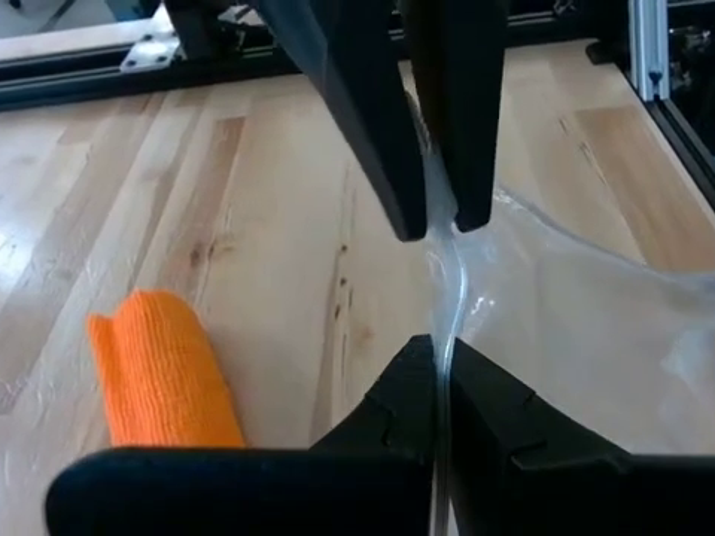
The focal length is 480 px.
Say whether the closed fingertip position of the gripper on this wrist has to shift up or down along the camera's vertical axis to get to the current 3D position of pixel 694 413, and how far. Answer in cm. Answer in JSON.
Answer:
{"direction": "down", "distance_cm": 4.6}

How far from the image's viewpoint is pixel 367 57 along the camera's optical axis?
3.32 inches

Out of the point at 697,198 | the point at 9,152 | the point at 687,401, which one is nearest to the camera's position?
the point at 687,401

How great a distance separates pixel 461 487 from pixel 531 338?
0.18 m

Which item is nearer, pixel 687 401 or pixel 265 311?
pixel 687 401

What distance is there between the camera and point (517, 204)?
30.6 centimetres

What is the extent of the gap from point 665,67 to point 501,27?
1.180 feet

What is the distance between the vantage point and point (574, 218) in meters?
0.30

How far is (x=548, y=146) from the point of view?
343 millimetres

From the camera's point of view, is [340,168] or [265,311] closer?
[265,311]

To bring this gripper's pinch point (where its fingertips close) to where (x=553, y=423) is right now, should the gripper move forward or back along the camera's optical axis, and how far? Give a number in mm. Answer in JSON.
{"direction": "back", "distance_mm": 46}

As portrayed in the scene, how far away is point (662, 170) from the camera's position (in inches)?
12.21

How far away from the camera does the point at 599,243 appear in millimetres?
279

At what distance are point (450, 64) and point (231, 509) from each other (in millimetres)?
79

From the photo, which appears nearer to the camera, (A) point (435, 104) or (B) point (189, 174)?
(A) point (435, 104)

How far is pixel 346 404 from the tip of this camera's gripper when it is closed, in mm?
143

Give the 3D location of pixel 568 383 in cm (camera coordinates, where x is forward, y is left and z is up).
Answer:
(22.7, -10.2, -5.6)

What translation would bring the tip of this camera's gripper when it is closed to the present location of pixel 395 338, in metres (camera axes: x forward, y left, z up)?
(0.153, -0.005, -0.018)

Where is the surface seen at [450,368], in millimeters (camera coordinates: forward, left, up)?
(84, -16, -18)

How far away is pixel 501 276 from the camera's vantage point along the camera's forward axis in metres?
0.27

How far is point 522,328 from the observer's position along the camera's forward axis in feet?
0.82

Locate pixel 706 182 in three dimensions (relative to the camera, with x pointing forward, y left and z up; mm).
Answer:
(297, -225, 55)

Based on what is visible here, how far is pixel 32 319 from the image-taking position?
1.025 ft

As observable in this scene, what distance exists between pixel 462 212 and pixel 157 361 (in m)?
0.18

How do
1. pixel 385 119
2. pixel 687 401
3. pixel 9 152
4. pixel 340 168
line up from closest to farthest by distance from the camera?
pixel 385 119 → pixel 687 401 → pixel 340 168 → pixel 9 152

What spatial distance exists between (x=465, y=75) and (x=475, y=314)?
0.19m

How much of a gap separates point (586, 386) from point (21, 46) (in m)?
0.69
